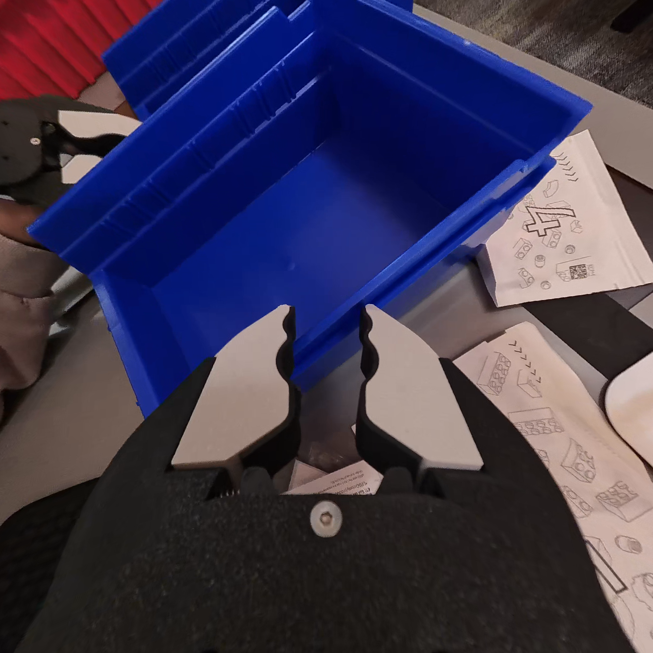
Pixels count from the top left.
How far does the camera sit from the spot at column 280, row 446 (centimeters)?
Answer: Looks like 7.2 cm.
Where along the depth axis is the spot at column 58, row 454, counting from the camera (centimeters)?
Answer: The depth is 30.3 cm.
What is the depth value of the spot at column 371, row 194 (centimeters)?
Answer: It's roughly 25.2 cm from the lens.
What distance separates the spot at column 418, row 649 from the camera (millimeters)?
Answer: Depth: 37 mm.
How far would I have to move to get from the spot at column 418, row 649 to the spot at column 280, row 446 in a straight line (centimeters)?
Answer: It's about 4.4 cm.
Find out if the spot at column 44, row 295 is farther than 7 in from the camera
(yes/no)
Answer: yes
